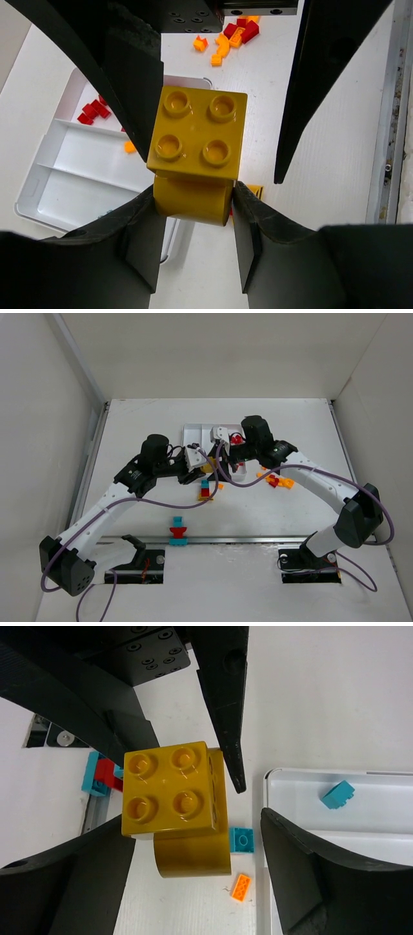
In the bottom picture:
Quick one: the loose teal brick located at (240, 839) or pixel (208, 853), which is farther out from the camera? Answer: loose teal brick located at (240, 839)
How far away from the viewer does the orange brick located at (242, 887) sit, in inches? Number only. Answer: 13.2
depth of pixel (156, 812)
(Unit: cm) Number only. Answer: 9.0
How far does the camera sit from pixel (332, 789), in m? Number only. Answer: 0.367
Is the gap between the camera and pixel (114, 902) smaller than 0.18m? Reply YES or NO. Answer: YES
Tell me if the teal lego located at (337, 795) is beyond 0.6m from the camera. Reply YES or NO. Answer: NO
